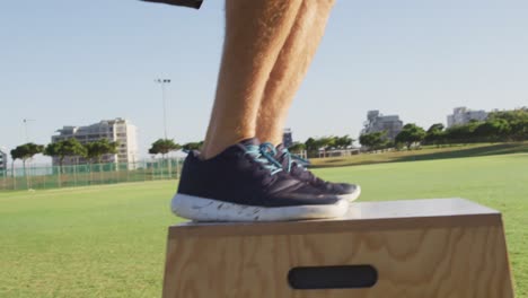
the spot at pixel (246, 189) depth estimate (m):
1.68
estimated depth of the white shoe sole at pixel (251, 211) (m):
1.64
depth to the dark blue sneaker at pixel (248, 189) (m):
1.68
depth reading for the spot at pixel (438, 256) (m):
1.50
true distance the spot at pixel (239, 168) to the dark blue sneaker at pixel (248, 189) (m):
0.04
